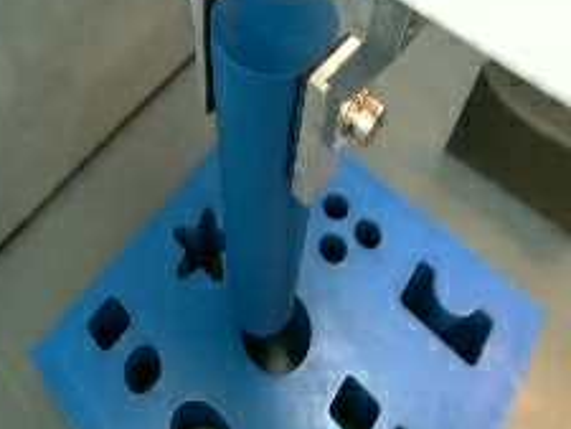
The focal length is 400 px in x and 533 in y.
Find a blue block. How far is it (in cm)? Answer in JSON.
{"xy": [394, 417], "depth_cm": 21.9}
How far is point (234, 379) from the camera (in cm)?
23.1
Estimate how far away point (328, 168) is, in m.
0.13
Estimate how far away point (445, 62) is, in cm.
41.6
